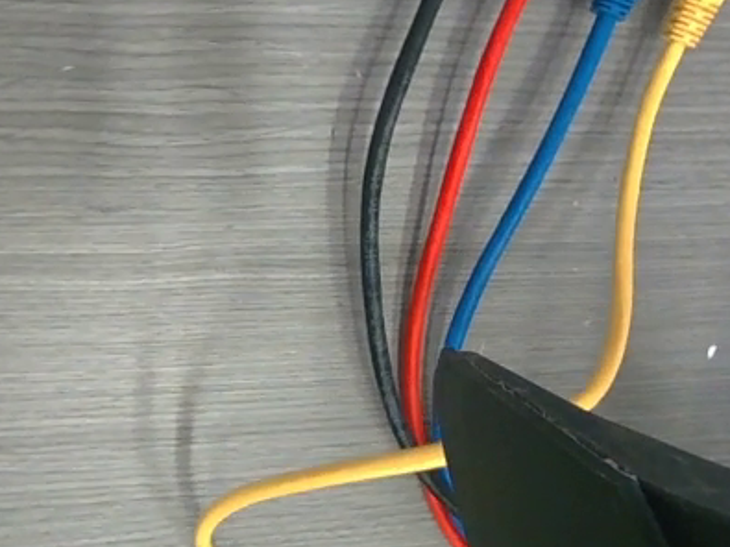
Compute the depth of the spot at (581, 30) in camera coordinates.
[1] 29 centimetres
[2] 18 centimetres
1
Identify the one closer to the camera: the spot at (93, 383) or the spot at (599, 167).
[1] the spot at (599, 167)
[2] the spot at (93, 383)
2
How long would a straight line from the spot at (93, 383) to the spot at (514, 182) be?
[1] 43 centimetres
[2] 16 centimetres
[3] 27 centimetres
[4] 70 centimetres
2
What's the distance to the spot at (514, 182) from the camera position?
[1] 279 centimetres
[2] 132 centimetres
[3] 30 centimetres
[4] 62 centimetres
3
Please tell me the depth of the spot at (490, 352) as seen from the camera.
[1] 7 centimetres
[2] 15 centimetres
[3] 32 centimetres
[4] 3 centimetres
3
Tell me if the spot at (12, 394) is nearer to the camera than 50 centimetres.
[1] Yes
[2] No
1
